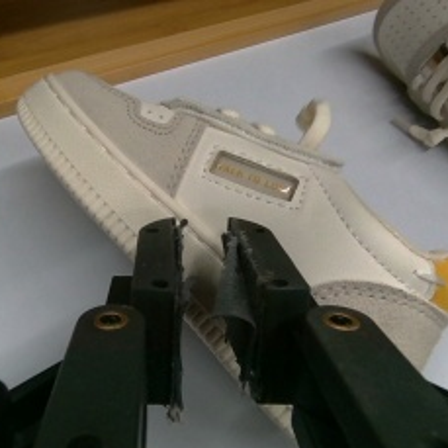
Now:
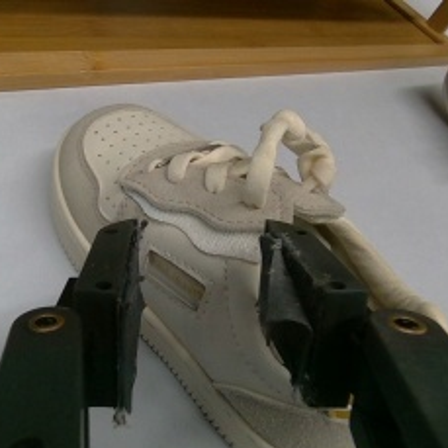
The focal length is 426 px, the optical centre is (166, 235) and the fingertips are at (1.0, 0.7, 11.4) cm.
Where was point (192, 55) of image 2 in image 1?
[103, 60]
